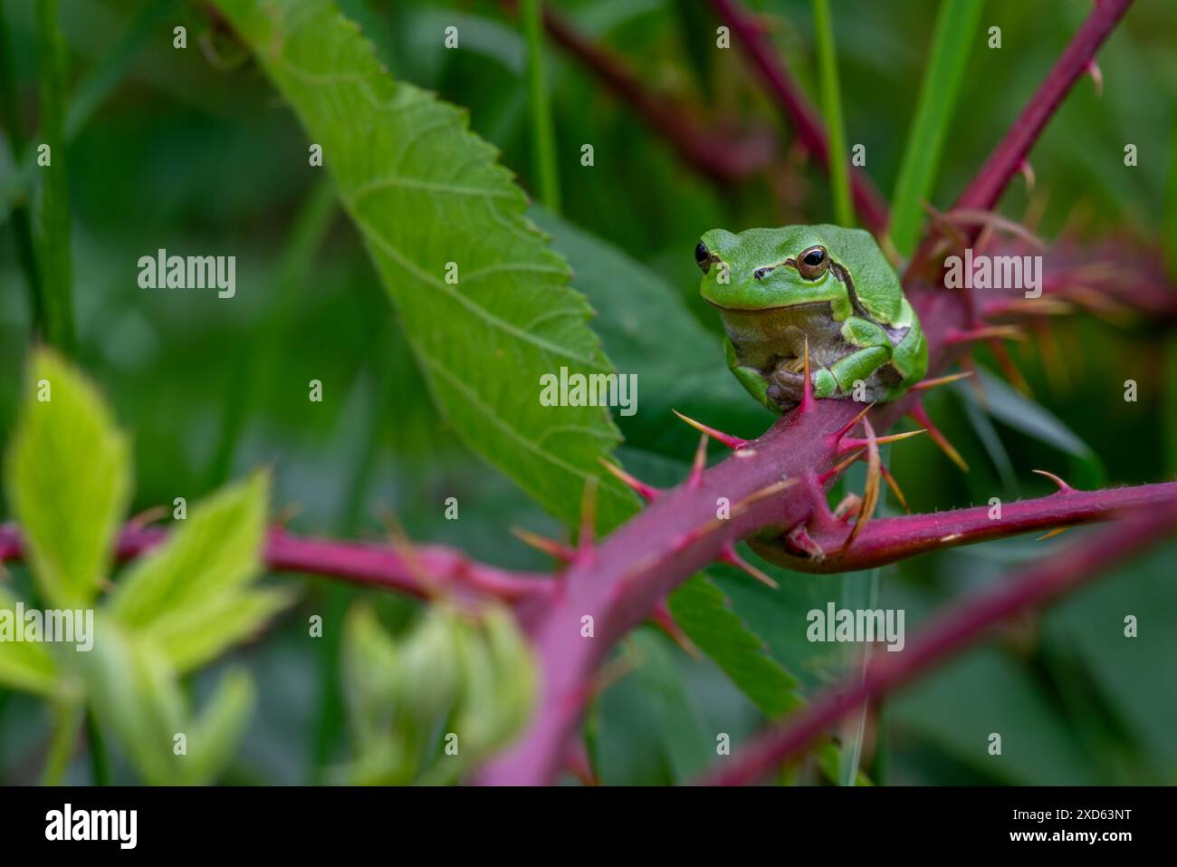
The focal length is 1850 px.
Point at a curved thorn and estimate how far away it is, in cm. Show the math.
Position in the image: (867, 487)
Edge pixels: (847, 550), (869, 419)
Apparent size = sqrt((869 - 847)^2 + (550 - 419)^2) = 133 px
Actual size ≈ 1.6 cm
Distance = focal length * actual size / apparent size = 1850 * 1.6 / 133 = 22.3 cm
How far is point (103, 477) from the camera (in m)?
0.169
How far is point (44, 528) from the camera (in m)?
0.168
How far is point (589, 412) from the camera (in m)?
0.258
